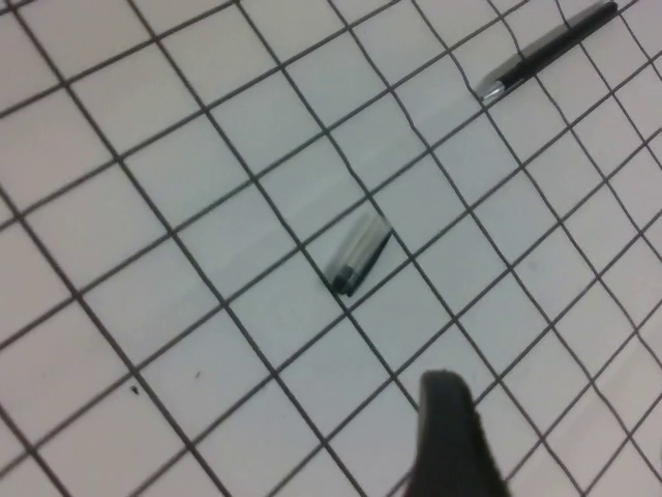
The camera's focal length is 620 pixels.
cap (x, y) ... (x=359, y=259)
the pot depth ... No pot visible.
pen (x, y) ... (x=548, y=49)
